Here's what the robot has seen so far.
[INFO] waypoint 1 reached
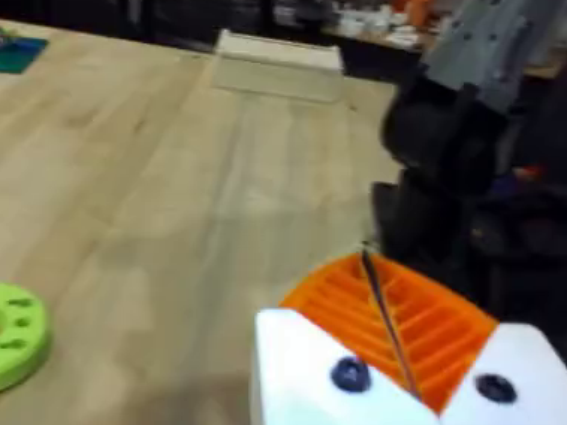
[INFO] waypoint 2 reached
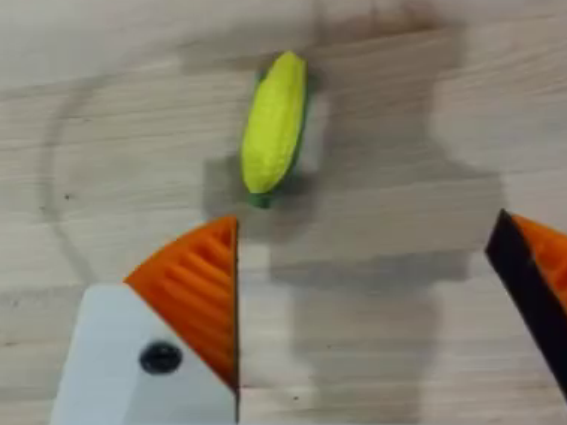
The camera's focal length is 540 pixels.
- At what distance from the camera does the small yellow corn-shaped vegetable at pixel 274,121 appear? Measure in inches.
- approximately 11.8 in
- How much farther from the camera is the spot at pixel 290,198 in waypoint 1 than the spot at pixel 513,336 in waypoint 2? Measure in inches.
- 7.9 in
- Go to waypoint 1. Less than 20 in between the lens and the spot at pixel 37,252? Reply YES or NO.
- YES
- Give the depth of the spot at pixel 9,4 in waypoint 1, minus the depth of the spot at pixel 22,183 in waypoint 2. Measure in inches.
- 53.9 in
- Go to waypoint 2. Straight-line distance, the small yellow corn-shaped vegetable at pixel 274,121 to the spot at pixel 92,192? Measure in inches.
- approximately 5.8 in
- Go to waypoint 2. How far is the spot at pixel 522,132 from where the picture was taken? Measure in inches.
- approximately 14.2 in
